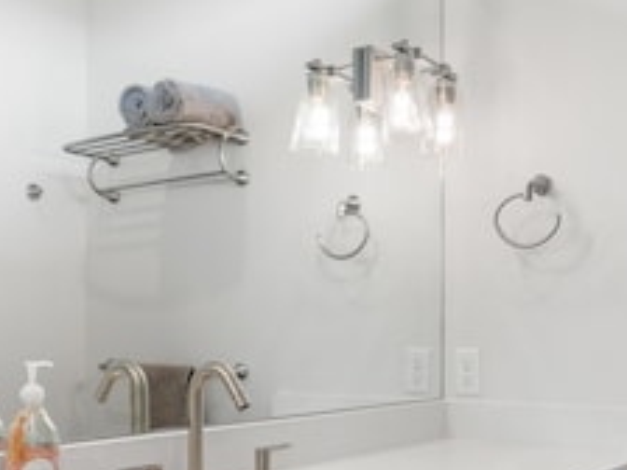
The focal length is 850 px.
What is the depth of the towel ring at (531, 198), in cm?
204.3
